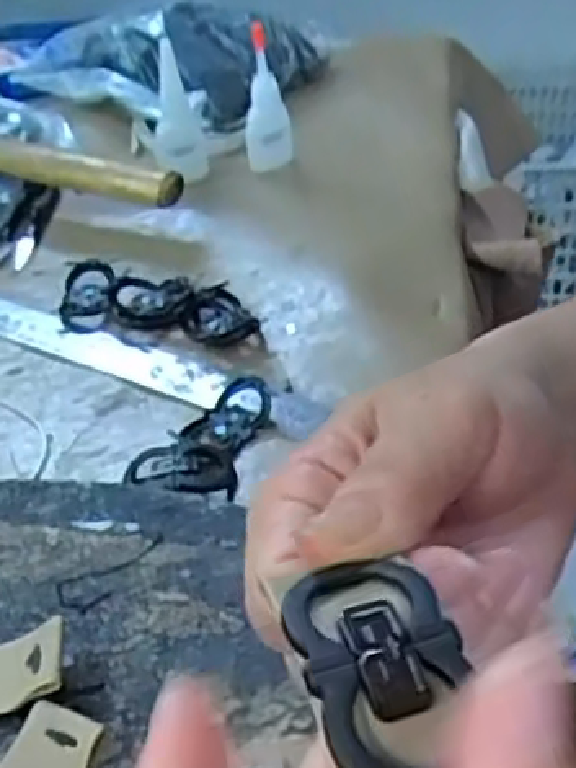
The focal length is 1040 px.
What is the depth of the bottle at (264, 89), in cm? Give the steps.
Edges: (260, 21), (260, 172)
Physical size ≈ 9.2 cm
Size in pixels = 172 - 21 = 151 px
Distance from the camera = focal length * physical size / size in pixels = 1040 * 9.2 / 151 = 63.4 cm
